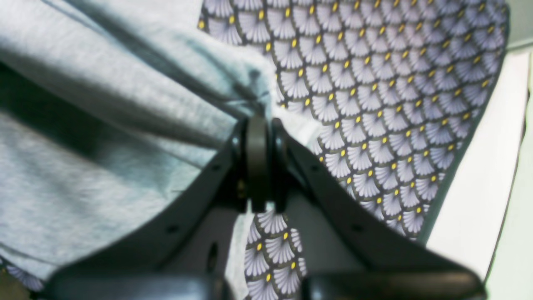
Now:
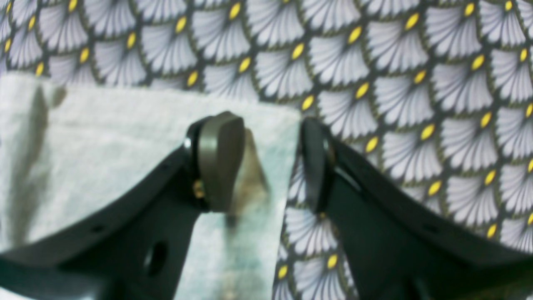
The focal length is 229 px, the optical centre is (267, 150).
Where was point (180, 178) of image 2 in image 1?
on the gripper
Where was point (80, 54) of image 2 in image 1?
out of view
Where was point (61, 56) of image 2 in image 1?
out of view
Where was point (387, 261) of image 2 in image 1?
on the gripper
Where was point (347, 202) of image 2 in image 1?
on the gripper
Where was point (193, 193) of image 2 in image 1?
on the gripper
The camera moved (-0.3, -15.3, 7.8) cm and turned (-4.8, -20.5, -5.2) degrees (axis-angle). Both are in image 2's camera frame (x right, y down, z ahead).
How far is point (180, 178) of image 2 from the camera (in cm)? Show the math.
In image 1: it moves with the camera, so can't triangulate
Depth ≈ 8.0 cm
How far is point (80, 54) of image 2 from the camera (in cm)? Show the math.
In image 1: out of view, so can't triangulate
Depth ≈ 12.2 cm
